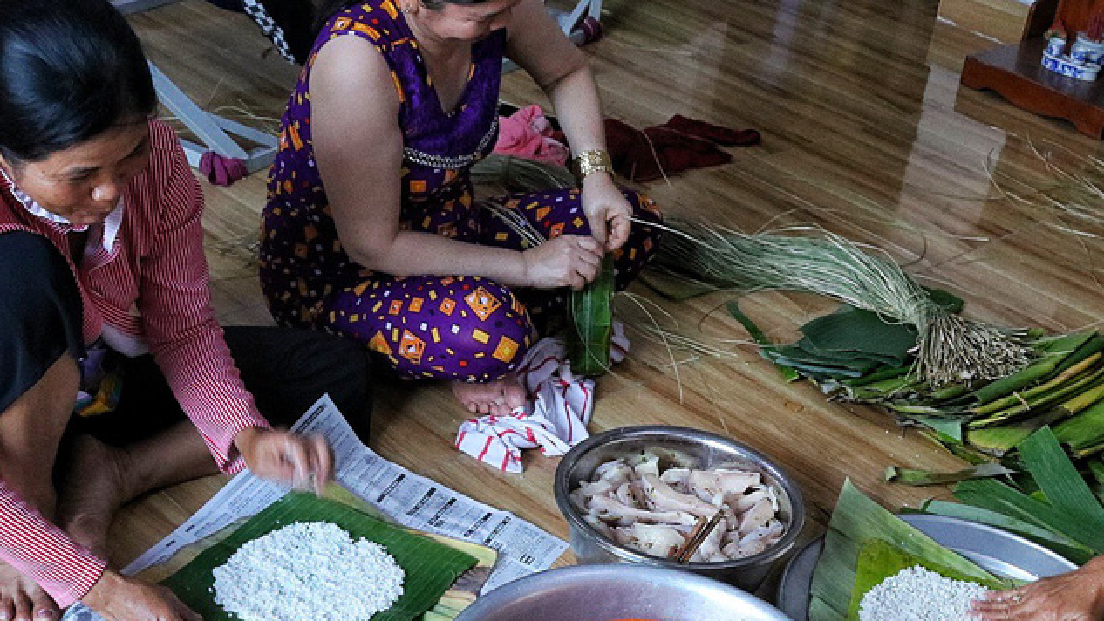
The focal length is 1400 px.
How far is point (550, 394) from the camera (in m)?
2.521
